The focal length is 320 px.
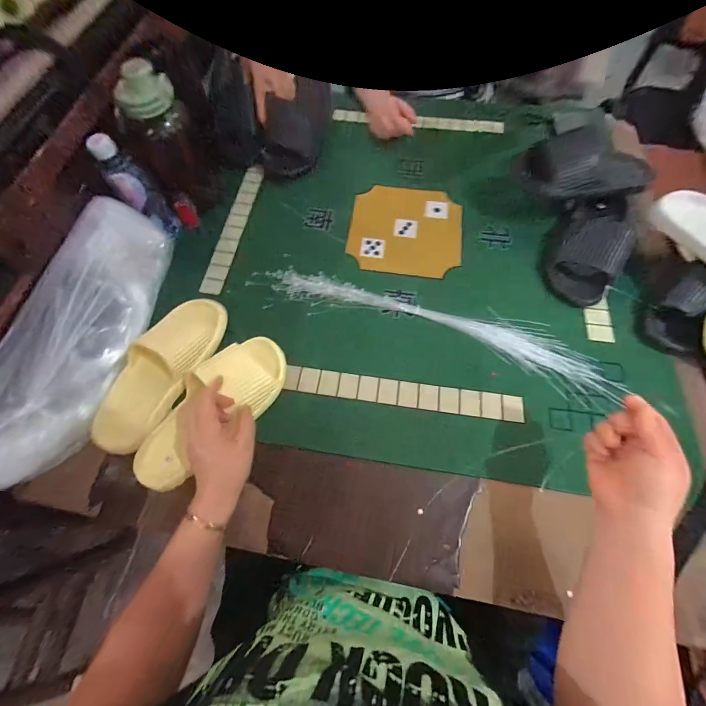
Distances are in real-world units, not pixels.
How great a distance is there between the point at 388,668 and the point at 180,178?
31.25 inches

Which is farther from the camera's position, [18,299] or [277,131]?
[277,131]

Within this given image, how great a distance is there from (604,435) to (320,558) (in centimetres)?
36.5

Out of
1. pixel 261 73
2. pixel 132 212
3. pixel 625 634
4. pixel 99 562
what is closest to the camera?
pixel 625 634

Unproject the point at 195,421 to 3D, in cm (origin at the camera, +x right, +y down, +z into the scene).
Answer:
(-18.8, 8.1, 38.3)

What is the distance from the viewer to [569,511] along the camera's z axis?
41.5cm

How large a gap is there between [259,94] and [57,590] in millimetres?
1094

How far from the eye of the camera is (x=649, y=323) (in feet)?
1.699

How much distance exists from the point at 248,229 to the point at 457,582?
68.4cm

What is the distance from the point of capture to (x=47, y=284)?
17.85 inches

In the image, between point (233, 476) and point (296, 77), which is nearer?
point (233, 476)

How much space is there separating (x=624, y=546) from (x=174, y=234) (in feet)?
2.640

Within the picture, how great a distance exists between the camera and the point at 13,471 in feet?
1.401

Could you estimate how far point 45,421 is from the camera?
44.0cm

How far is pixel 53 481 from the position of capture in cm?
45.8

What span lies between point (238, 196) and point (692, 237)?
0.820 metres

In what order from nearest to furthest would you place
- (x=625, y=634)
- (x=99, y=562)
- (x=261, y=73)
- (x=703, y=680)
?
(x=625, y=634) < (x=703, y=680) < (x=261, y=73) < (x=99, y=562)

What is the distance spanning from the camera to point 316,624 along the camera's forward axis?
12.50 inches

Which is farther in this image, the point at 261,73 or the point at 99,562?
the point at 99,562

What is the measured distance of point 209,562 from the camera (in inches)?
14.32

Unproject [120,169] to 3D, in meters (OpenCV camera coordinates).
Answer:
(-0.381, -0.300, 0.521)

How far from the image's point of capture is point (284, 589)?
1.382 ft

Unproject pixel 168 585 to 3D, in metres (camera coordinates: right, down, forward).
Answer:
(-0.190, 0.240, 0.332)
